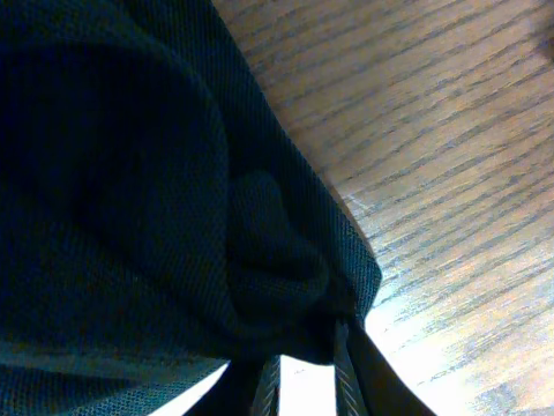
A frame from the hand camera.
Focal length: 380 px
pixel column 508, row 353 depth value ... 11.3 cm
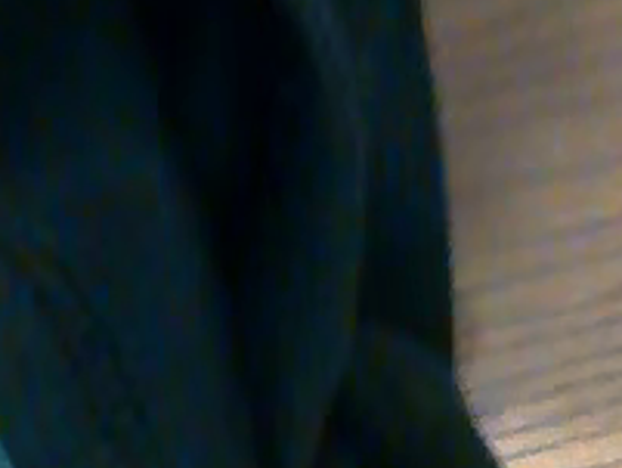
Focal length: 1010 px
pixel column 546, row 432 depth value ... 13.0 cm
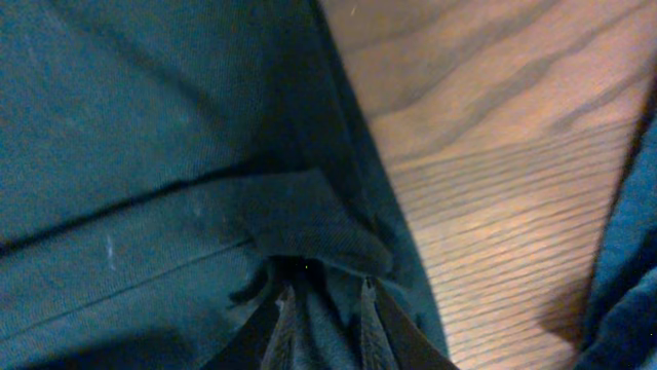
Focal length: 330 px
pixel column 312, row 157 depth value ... 12.8 cm
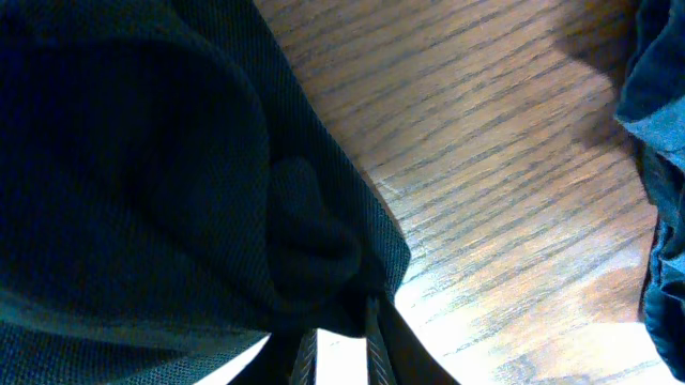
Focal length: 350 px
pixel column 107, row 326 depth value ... 7.2 cm
